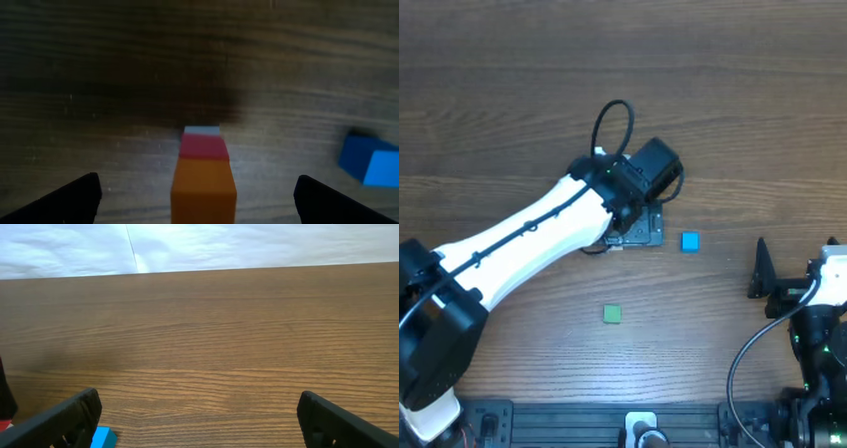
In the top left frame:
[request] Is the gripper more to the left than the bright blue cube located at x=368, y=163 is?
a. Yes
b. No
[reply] a.
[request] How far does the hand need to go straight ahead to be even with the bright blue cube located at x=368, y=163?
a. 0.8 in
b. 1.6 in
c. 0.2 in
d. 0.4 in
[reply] b.
